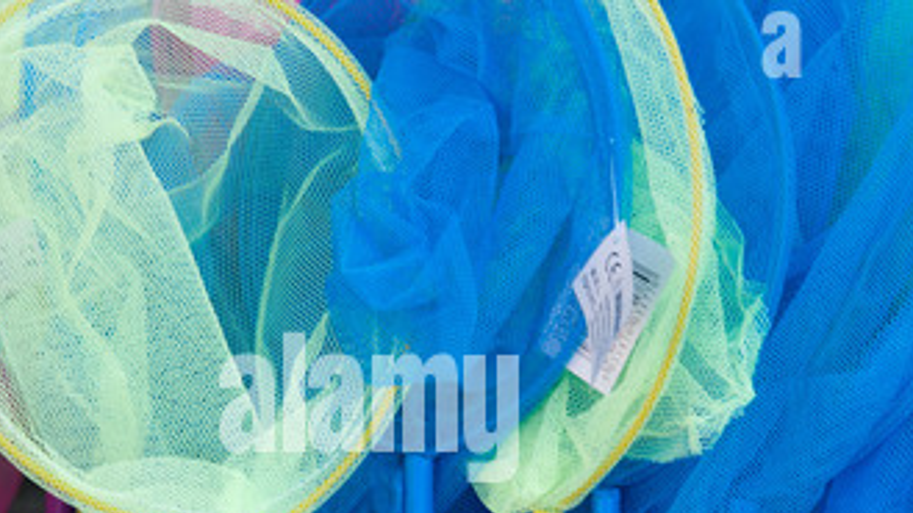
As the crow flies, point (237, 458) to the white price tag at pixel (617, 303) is 0.153 m.
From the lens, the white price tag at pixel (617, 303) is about 0.917 m away.
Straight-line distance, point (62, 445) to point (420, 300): 0.144 m.
